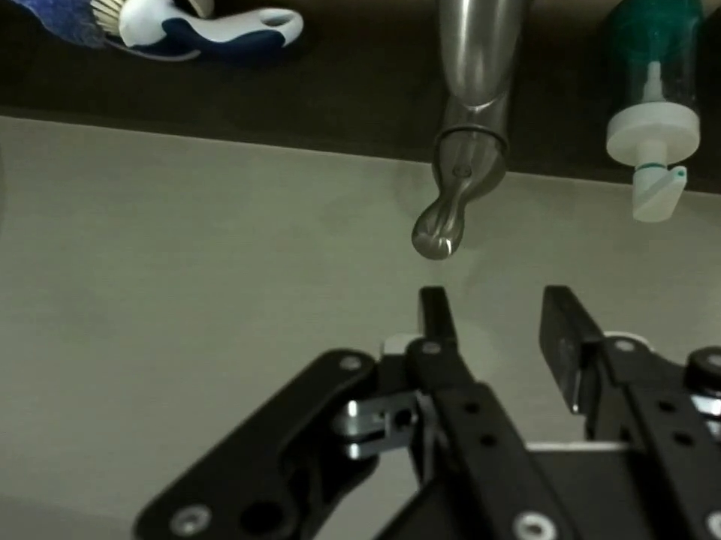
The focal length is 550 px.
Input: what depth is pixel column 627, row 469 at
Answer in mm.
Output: 88
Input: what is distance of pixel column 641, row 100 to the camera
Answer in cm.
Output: 35.1
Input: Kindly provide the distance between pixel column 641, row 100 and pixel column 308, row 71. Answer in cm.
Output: 27.5
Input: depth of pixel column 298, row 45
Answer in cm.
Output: 48.9
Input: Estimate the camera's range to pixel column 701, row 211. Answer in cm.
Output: 43.3
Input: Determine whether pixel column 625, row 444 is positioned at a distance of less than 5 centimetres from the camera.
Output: Nope.
